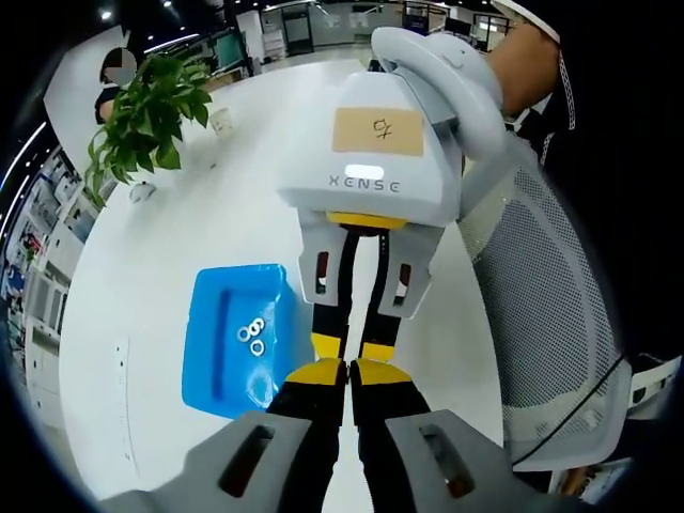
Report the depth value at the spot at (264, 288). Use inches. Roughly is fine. ~11 in
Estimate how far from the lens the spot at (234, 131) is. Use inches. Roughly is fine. ~21 in
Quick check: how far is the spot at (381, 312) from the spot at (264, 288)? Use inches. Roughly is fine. ~7 in
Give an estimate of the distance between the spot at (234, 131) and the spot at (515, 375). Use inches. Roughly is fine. ~33 in
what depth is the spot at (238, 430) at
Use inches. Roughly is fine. ~2 in
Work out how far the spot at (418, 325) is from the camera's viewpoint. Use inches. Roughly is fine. ~10 in
